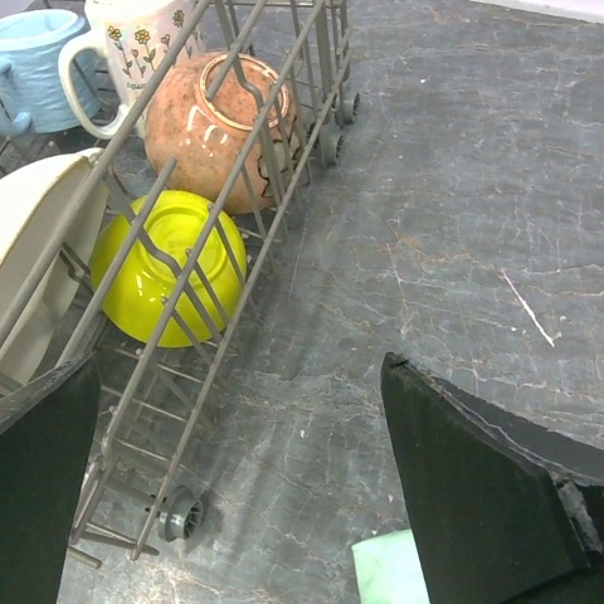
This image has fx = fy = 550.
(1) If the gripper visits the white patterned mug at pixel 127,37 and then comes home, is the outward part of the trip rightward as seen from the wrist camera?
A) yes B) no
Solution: B)
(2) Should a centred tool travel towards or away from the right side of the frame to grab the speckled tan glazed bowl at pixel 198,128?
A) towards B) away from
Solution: B)
